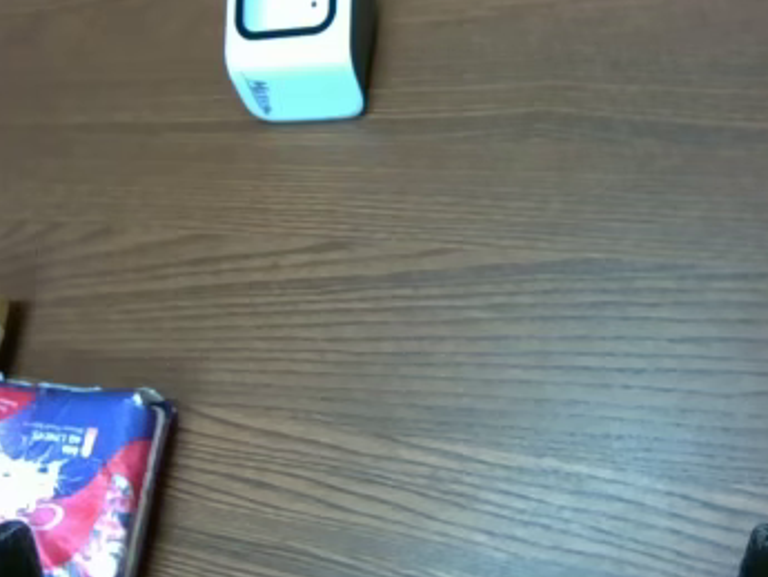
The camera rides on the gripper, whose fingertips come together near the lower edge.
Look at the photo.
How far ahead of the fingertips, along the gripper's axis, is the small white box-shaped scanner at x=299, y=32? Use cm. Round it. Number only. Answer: 42
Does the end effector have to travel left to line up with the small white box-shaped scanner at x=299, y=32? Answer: yes
